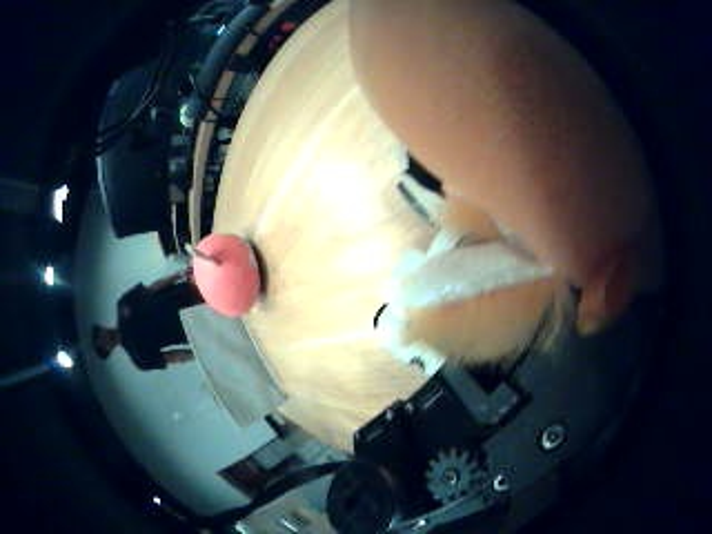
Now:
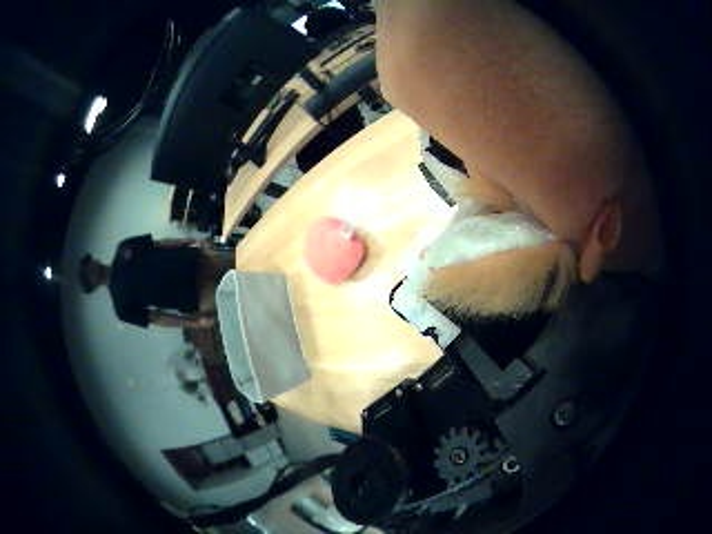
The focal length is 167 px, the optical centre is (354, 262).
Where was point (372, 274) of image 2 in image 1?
[278, 297]
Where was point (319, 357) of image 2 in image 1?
[284, 381]
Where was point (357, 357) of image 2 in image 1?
[306, 389]
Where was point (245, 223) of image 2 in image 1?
hidden
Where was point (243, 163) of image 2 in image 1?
[191, 185]
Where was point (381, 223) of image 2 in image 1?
[265, 221]
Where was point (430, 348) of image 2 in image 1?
[368, 401]
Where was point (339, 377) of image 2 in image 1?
[305, 403]
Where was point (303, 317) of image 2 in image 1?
[259, 341]
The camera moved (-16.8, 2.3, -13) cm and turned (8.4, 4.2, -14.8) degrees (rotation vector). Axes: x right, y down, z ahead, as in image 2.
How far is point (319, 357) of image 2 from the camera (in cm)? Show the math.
Match in image 1: (284, 381)
Lens distortion: too large to triangulate
Estimated depth ≈ 39.8 cm
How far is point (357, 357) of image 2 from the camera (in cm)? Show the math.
Match in image 1: (306, 389)
Lens distortion: too large to triangulate
Estimated depth ≈ 33.6 cm
